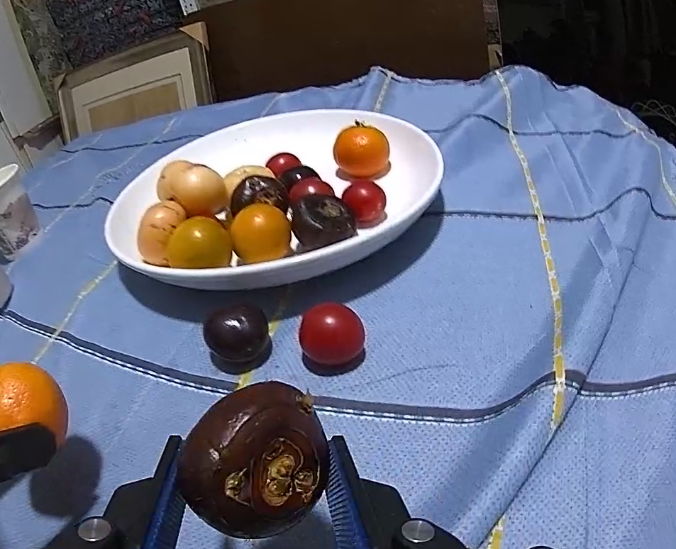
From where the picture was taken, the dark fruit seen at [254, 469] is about 94mm away.
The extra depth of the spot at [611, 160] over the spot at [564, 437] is 175mm.
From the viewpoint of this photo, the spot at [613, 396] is 174mm away.
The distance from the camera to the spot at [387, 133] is 366mm.
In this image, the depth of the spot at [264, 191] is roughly 278mm.
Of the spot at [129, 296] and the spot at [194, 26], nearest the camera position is the spot at [129, 296].
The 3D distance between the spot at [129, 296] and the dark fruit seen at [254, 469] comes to 222mm.
